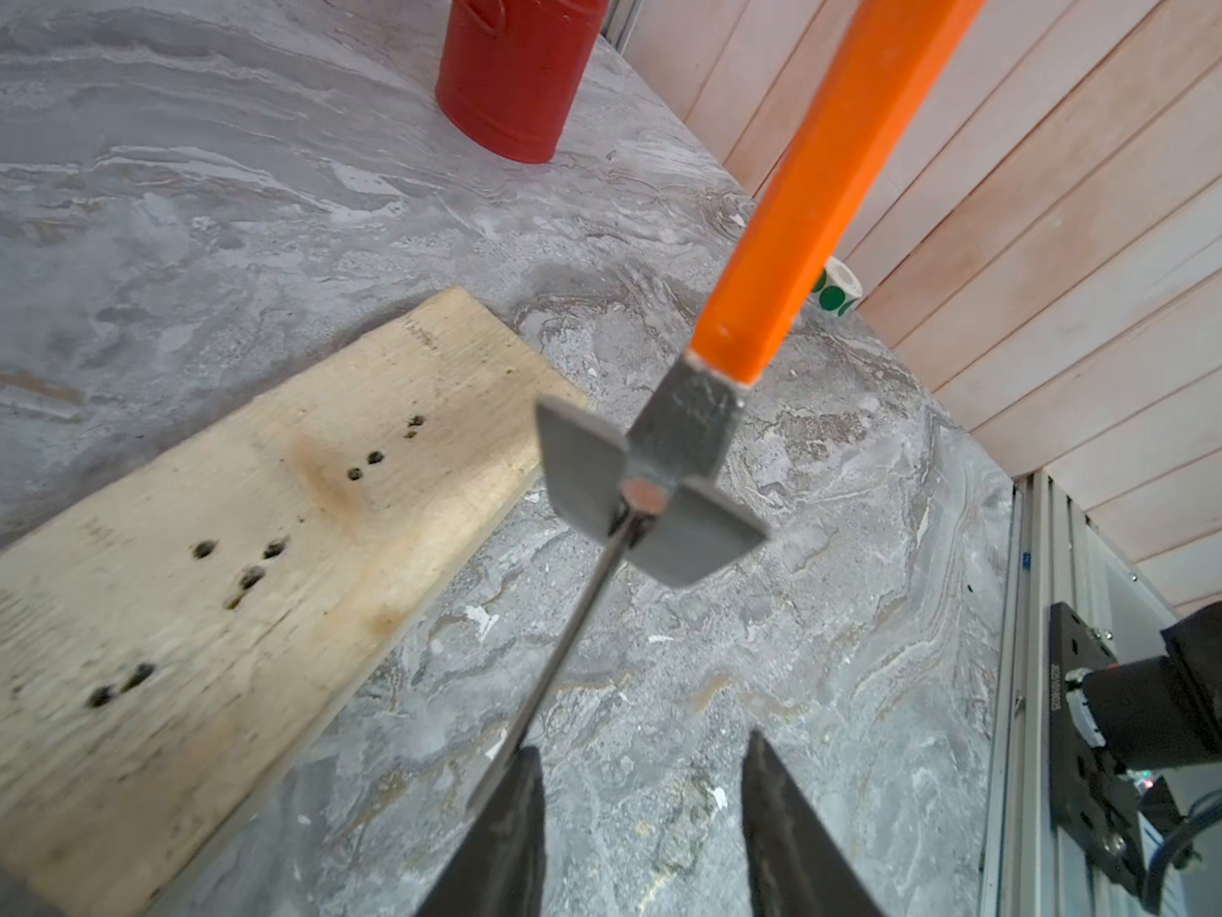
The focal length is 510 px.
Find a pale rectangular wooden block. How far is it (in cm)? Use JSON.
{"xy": [94, 794], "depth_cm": 10.8}
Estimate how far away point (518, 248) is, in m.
0.326
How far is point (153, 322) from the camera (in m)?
0.197
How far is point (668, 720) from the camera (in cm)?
22.2
